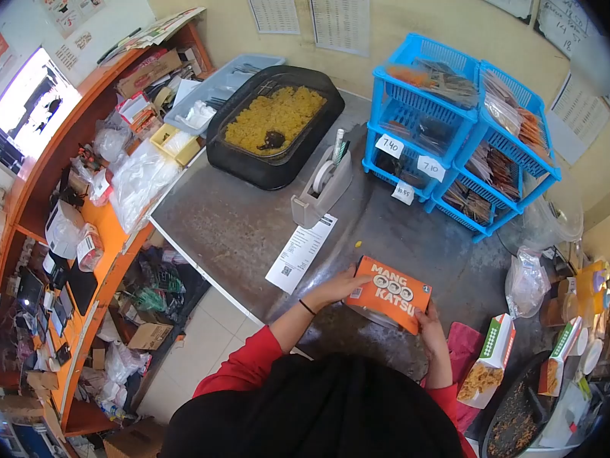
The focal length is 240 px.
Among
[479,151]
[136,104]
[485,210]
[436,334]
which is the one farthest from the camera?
[136,104]

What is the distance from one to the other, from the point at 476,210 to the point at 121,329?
1652 millimetres

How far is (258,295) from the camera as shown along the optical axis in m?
0.542

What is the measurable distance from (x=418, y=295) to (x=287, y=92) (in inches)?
29.62

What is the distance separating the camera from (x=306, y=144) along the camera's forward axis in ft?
2.157

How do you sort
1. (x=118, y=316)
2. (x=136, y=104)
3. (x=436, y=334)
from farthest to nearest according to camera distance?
(x=118, y=316) > (x=136, y=104) > (x=436, y=334)

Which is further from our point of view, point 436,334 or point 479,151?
point 479,151

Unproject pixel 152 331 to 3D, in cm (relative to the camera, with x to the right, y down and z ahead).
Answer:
(-82.1, 56.4, 100.0)

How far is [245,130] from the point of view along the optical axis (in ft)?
2.159

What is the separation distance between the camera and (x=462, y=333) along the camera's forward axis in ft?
1.448

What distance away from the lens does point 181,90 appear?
32.44 inches

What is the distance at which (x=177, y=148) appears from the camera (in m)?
0.680

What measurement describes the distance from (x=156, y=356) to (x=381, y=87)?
5.360 ft

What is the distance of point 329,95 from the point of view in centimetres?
68.7

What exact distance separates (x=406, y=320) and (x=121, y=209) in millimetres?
897

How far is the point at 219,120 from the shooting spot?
660 millimetres

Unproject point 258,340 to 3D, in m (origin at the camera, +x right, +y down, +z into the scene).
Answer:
(-0.078, 0.192, 0.369)

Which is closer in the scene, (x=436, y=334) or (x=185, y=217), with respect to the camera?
(x=436, y=334)

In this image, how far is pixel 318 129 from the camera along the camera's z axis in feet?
2.214

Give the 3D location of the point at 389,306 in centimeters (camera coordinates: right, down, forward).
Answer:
(15.5, 14.1, 39.3)

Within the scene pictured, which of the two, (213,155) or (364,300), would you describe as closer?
(364,300)

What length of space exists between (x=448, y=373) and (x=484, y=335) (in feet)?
0.780

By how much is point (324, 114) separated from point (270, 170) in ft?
0.844
